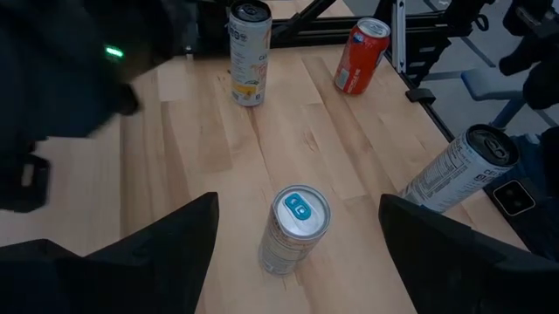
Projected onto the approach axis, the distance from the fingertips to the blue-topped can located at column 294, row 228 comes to 11cm.
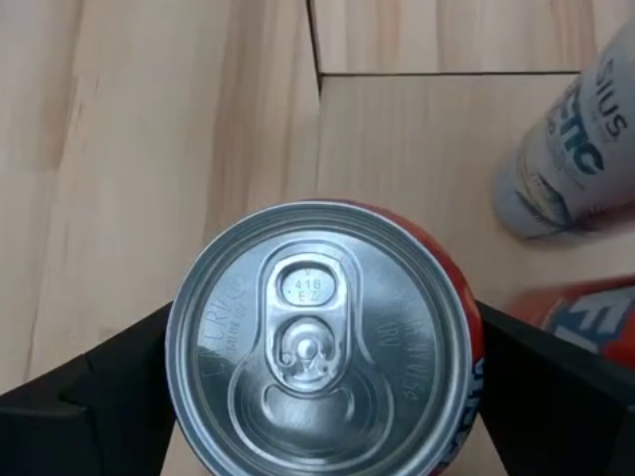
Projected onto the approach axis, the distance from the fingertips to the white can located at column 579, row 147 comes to 4cm.
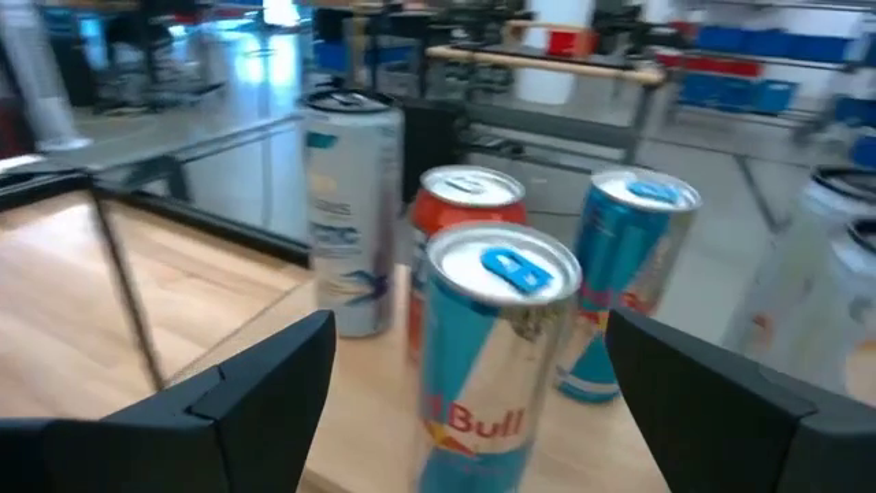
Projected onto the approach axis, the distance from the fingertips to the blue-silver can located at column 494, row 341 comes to 3cm.
